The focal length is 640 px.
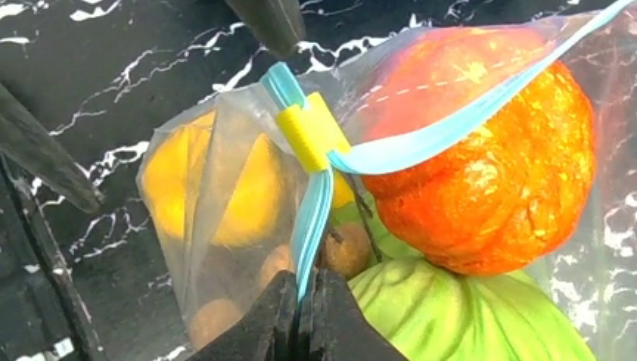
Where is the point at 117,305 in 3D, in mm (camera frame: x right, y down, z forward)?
(-123, 77, 393)

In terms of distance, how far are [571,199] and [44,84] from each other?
360 millimetres

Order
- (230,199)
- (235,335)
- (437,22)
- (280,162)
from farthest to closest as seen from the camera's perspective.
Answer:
(437,22)
(230,199)
(280,162)
(235,335)

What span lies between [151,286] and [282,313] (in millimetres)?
296

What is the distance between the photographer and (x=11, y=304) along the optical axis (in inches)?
15.52

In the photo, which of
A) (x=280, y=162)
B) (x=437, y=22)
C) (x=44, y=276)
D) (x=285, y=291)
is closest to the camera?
(x=285, y=291)

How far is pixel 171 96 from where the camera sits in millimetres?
426

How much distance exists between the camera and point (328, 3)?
0.443m

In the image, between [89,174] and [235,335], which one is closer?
[235,335]

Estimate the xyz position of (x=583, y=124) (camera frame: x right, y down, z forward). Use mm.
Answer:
(78, -16, 186)

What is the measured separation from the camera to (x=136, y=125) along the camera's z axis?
16.59 inches

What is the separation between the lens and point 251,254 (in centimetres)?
18.2

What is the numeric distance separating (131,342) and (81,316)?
36 mm

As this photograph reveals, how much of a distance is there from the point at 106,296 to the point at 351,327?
321 mm

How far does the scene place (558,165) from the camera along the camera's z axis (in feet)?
0.588

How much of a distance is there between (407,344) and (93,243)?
0.281 meters

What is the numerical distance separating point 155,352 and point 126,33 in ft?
0.697

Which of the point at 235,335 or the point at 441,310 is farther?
the point at 441,310

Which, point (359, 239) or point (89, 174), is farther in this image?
point (89, 174)

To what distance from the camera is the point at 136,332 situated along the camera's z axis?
0.388m

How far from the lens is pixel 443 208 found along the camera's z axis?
168mm

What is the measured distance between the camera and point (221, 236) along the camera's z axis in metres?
0.192

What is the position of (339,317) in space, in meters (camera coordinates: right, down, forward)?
(0.004, 0.024, 0.112)
